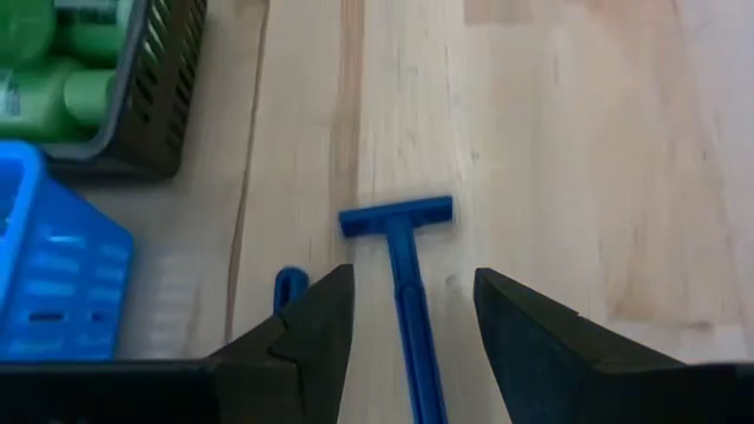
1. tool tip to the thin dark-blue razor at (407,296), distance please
2.0 cm
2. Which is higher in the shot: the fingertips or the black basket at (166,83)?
the black basket at (166,83)
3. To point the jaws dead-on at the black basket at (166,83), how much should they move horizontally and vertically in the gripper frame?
8.7 cm to the left, 5.4 cm up
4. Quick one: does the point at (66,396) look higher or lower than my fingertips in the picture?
lower
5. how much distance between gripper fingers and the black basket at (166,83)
11.2 cm
